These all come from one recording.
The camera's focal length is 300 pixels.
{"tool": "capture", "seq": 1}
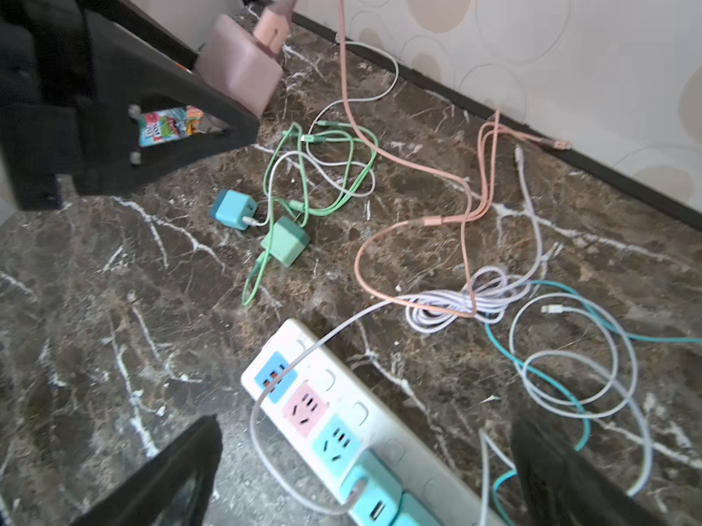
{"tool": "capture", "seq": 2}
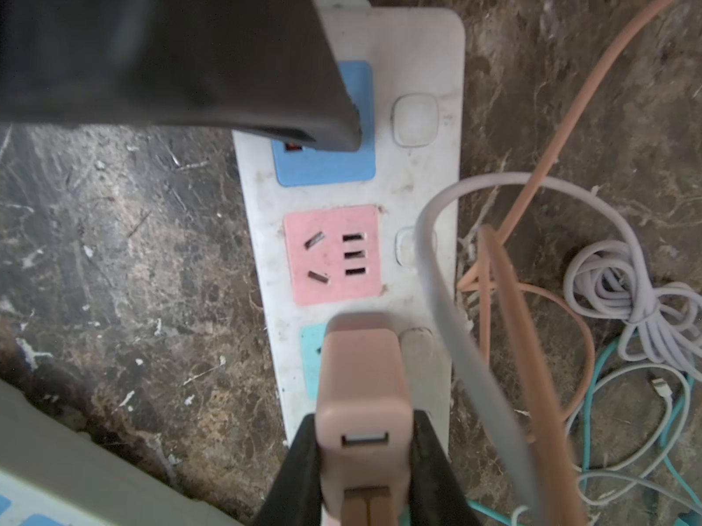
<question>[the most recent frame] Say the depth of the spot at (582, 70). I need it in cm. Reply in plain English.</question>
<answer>Along the camera's viewing axis, the spot at (582, 70) is 12.9 cm out.</answer>
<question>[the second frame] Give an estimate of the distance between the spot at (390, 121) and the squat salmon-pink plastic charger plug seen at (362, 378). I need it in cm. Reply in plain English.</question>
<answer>The 3D distance between the spot at (390, 121) and the squat salmon-pink plastic charger plug seen at (362, 378) comes to 7.7 cm.</answer>
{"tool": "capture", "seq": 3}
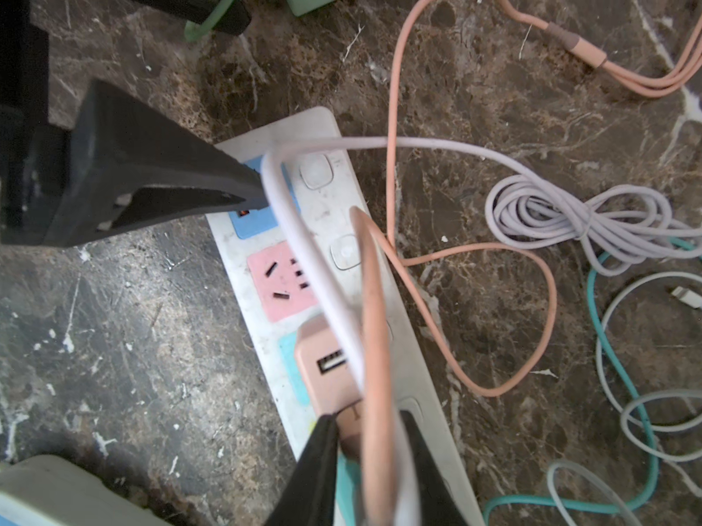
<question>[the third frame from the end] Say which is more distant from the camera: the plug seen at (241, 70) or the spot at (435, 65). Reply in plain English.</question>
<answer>Between the plug seen at (241, 70) and the spot at (435, 65), the more distant from the lens is the spot at (435, 65).</answer>
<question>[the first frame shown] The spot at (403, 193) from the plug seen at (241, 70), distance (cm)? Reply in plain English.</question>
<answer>A straight line from the spot at (403, 193) to the plug seen at (241, 70) would be 24.8 cm long.</answer>
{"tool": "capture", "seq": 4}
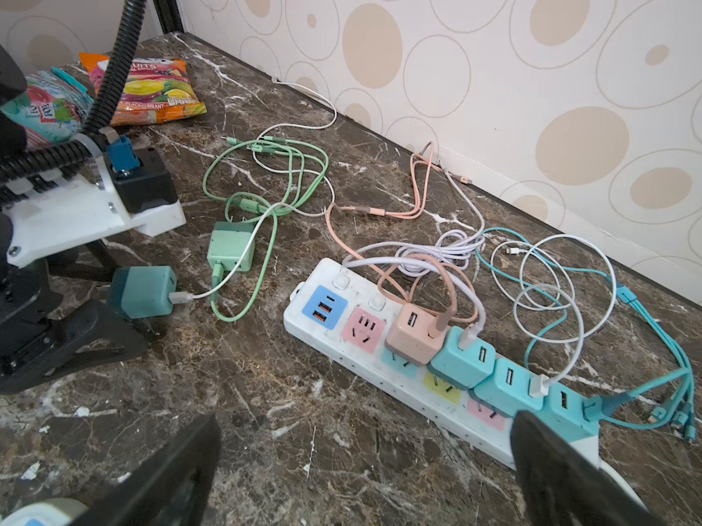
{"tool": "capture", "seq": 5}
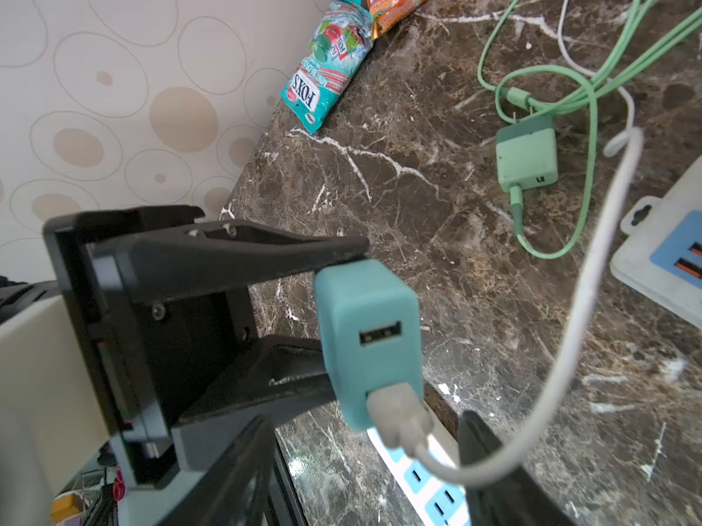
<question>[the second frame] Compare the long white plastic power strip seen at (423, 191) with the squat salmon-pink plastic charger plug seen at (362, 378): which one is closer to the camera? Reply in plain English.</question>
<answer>Of the long white plastic power strip seen at (423, 191) and the squat salmon-pink plastic charger plug seen at (362, 378), the camera is closer to the squat salmon-pink plastic charger plug.</answer>
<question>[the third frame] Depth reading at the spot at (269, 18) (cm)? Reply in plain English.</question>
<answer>Relative to the camera, the spot at (269, 18) sits at a depth of 18.3 cm.</answer>
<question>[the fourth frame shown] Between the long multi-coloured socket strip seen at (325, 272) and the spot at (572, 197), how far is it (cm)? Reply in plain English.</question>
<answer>The direct distance between the spot at (572, 197) and the long multi-coloured socket strip seen at (325, 272) works out to 39.9 cm.</answer>
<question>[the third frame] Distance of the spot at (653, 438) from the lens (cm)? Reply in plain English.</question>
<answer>Seen from the camera, the spot at (653, 438) lies at a depth of 17.8 cm.</answer>
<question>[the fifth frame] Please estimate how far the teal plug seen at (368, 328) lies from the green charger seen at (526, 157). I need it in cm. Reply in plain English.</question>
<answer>The distance from the teal plug seen at (368, 328) to the green charger seen at (526, 157) is 21.4 cm.</answer>
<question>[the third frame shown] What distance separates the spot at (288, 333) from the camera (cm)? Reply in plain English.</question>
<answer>The camera is separated from the spot at (288, 333) by 15.0 cm.</answer>
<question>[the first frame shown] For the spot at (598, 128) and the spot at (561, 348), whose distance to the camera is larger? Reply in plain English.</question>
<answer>Of the spot at (598, 128) and the spot at (561, 348), the one sitting further away is the spot at (598, 128).</answer>
